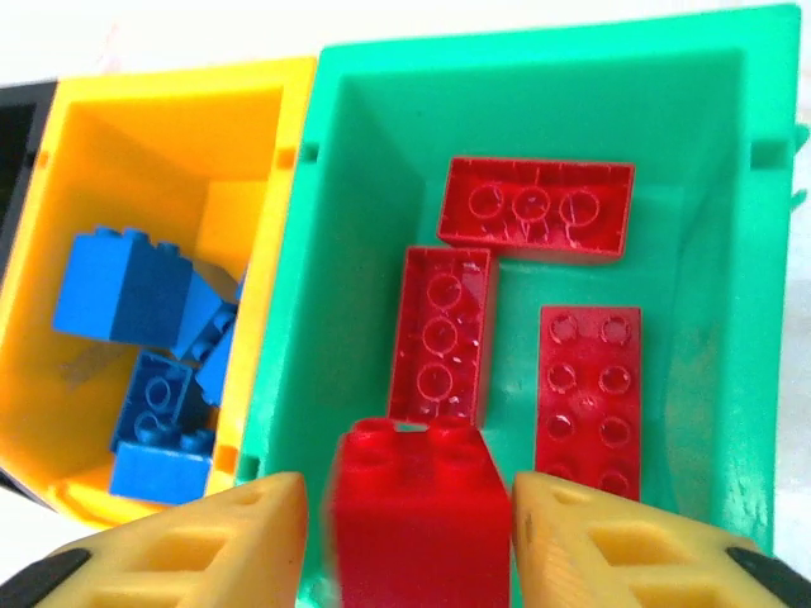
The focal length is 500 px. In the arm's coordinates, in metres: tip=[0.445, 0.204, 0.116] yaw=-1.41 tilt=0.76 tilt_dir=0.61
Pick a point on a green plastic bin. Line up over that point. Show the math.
Green plastic bin: at (686, 98)
Spot straight below the gripper: (409, 497)
Error right in the picture ≈ 0.061 m
Error up in the picture ≈ 0.093 m
Picture right, in the arm's axes = (cos(yaw), sin(yaw)) = (cos(-1.41), sin(-1.41)) = (0.160, -0.987)
Picture up, in the arm's axes = (-sin(yaw), cos(yaw)) = (0.987, 0.160)
Move = error right · picture right + error up · picture up = 0.061 · (0.160, -0.987) + 0.093 · (0.987, 0.160) = (0.102, -0.045) m
Goal = tip + move = (0.445, 0.204) + (0.102, -0.045) = (0.547, 0.159) m
Length of the move = √(0.102² + (-0.045)²) = 0.111 m
Lined up before the move (within 0.02 m)? 0.111 ≥ 0.02, so no
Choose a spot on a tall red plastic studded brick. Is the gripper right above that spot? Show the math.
Tall red plastic studded brick: at (418, 503)
Spot straight below the gripper: (409, 497)
Error right in the picture ≈ 0.006 m
Error up in the picture ≈ 0.001 m
Picture right, in the arm's axes = (cos(yaw), sin(yaw)) = (cos(-1.41), sin(-1.41)) = (0.160, -0.987)
Picture up, in the arm's axes = (-sin(yaw), cos(yaw)) = (0.987, 0.160)
Move = error right · picture right + error up · picture up = 0.006 · (0.160, -0.987) + 0.001 · (0.987, 0.160) = (0.002, -0.006) m
Goal = tip + move = (0.445, 0.204) + (0.002, -0.006) = (0.447, 0.198) m
Length of the move = √(0.002² + (-0.006)²) = 0.006 m
Lined up (within 0.02 m)? 0.006 < 0.02, so yes
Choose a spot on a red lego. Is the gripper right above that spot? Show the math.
Red lego: at (530, 209)
Spot straight below the gripper: (409, 497)
Error right in the picture ≈ 0.015 m
Error up in the picture ≈ 0.086 m
Picture right, in the arm's axes = (cos(yaw), sin(yaw)) = (cos(-1.41), sin(-1.41)) = (0.160, -0.987)
Picture up, in the arm's axes = (-sin(yaw), cos(yaw)) = (0.987, 0.160)
Move = error right · picture right + error up · picture up = 0.015 · (0.160, -0.987) + 0.086 · (0.987, 0.160) = (0.087, -0.001) m
Goal = tip + move = (0.445, 0.204) + (0.087, -0.001) = (0.532, 0.203) m
Length of the move = √(0.087² + (-0.001)²) = 0.087 m
Lined up (within 0.02 m)? 0.087 ≥ 0.02, so no
